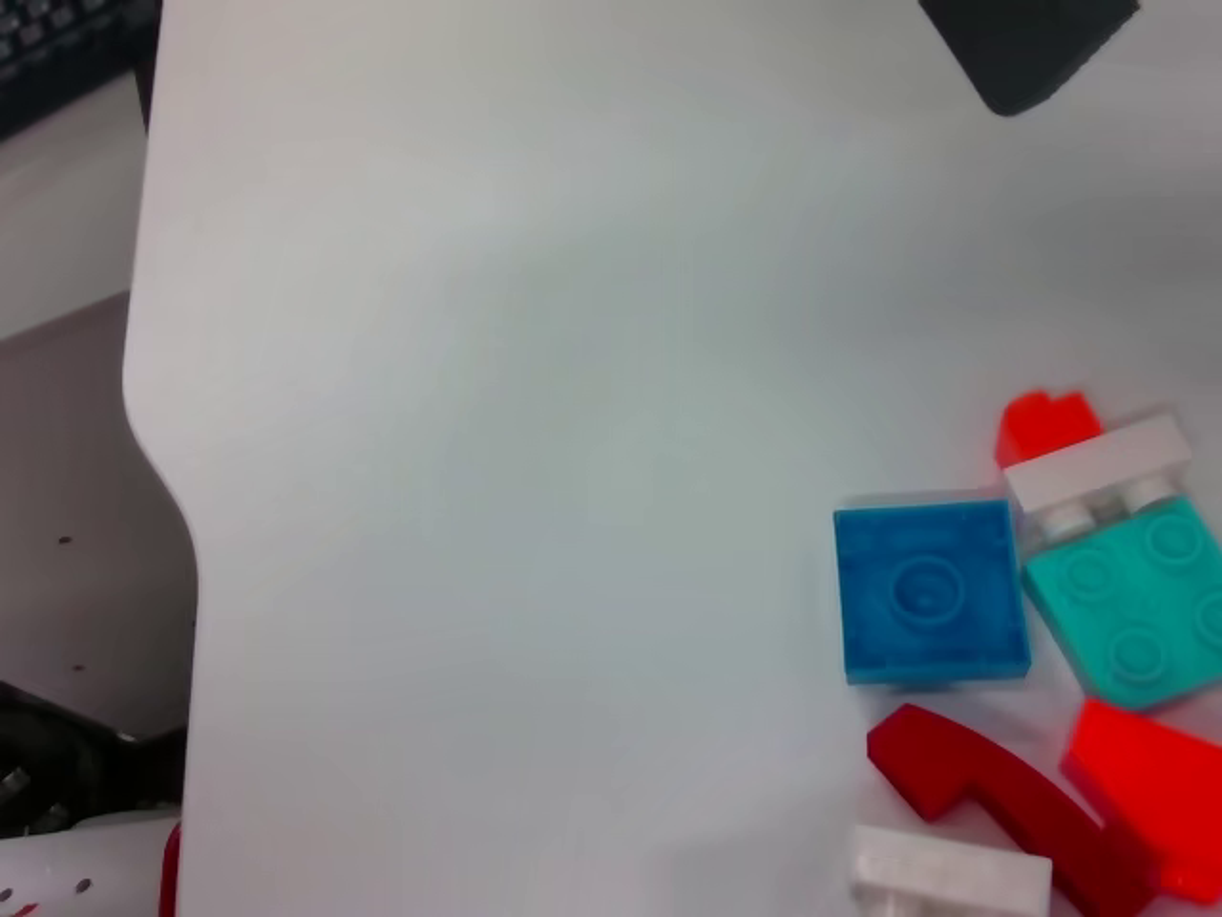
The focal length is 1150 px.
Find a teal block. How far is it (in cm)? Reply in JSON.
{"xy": [1129, 608], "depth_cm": 20.4}
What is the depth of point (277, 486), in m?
0.264
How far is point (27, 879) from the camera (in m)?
0.776
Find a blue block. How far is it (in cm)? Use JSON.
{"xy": [932, 591], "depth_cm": 21.2}
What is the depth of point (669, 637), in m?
0.230
